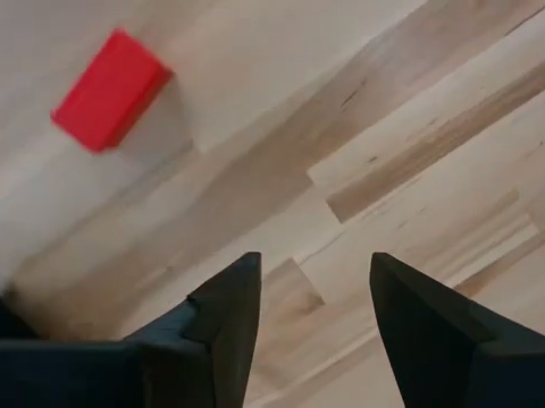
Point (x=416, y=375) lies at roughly 78 mm from the camera.
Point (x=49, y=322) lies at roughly 247 mm from the camera.
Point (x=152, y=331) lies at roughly 63 mm from the camera.
